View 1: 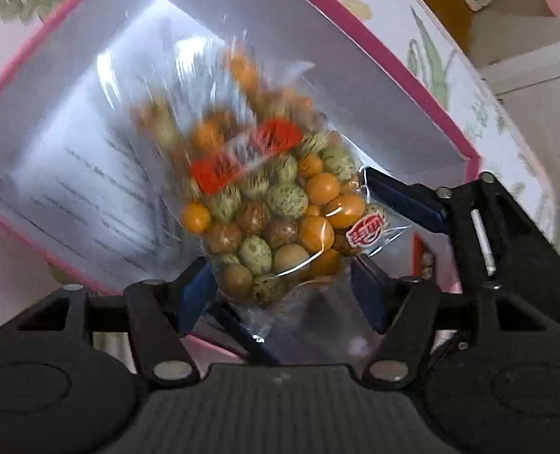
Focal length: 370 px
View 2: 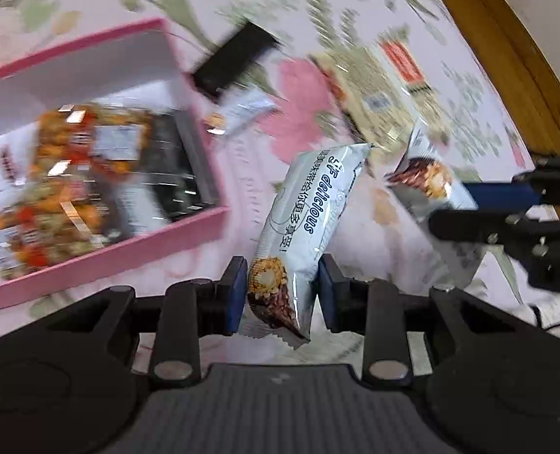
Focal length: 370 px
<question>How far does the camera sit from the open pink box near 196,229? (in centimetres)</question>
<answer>28.8 centimeters</answer>
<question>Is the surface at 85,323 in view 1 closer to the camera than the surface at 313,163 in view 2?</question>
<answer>yes</answer>
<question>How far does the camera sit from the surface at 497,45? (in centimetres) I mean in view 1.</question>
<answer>118.3 centimeters</answer>
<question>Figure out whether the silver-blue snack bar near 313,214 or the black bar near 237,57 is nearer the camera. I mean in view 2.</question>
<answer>the silver-blue snack bar</answer>
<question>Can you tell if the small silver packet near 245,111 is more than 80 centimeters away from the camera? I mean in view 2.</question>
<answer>no</answer>
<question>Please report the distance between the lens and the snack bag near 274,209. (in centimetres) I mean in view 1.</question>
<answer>15.6 centimeters</answer>
